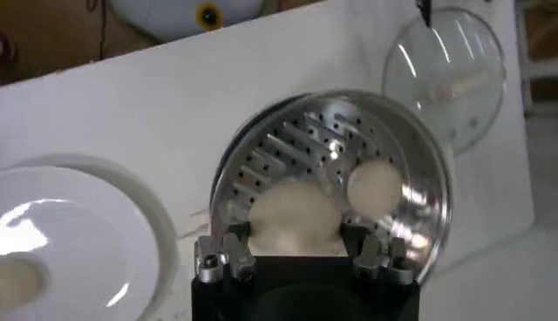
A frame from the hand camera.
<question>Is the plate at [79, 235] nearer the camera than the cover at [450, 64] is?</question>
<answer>yes</answer>
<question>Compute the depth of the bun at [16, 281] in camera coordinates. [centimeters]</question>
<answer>44.6 centimeters</answer>
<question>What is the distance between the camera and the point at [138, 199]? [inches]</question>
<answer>18.6 inches</answer>
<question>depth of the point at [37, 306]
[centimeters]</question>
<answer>46.0 centimeters</answer>
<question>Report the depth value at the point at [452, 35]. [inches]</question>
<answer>21.8 inches</answer>
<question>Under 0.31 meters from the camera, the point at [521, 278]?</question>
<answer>no</answer>
